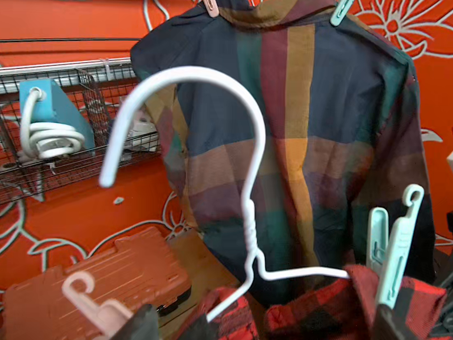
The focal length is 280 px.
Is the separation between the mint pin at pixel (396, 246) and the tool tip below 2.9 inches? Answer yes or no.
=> no
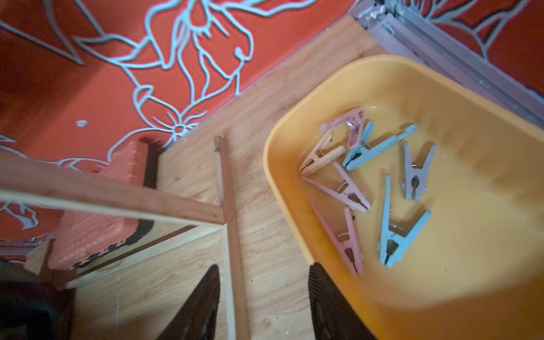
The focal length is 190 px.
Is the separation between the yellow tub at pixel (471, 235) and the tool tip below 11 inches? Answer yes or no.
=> yes
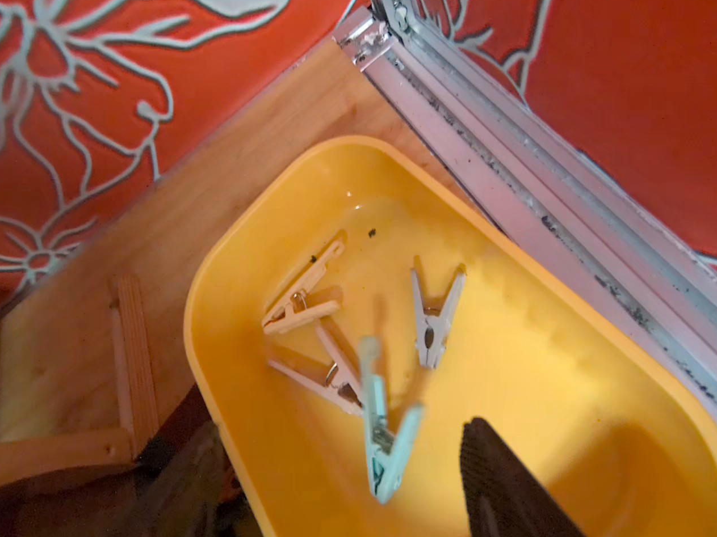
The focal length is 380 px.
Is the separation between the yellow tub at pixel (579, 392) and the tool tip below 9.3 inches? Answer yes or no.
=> yes
